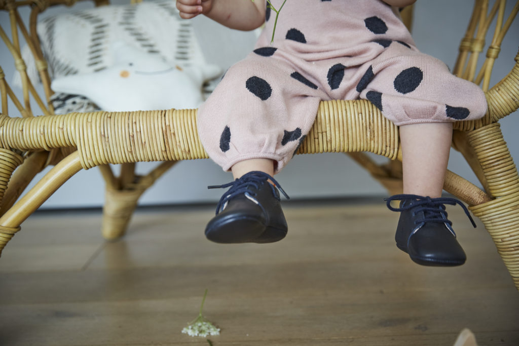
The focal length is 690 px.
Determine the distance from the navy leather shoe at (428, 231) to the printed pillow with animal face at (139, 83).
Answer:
They're about 52 cm apart.
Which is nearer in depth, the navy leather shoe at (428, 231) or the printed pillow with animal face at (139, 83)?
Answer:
The navy leather shoe is nearer.
